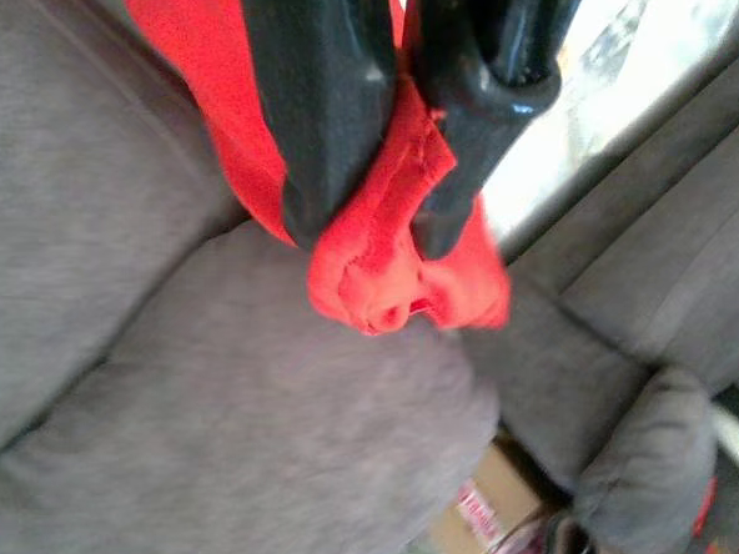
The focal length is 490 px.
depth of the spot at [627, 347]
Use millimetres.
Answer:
856 millimetres
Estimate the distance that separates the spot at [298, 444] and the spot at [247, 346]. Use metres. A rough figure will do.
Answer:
0.07 metres
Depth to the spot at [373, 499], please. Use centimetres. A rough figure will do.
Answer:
33 centimetres
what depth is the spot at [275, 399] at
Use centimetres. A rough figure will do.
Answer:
29 centimetres
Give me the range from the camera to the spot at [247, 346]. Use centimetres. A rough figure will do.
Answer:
28 centimetres
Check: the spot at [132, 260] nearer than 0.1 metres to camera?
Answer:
no
